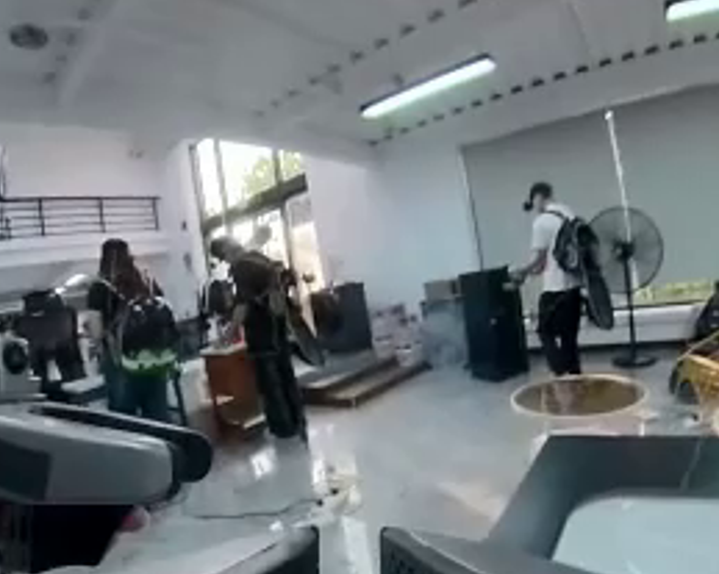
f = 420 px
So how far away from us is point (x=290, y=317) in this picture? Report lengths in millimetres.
3225 millimetres
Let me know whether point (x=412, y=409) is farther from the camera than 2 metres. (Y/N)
Y
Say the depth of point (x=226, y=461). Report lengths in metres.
2.782 metres
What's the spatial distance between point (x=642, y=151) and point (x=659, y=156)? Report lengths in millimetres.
179 millimetres
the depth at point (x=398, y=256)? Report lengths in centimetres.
549.8 centimetres
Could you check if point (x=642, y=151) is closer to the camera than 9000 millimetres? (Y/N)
Y
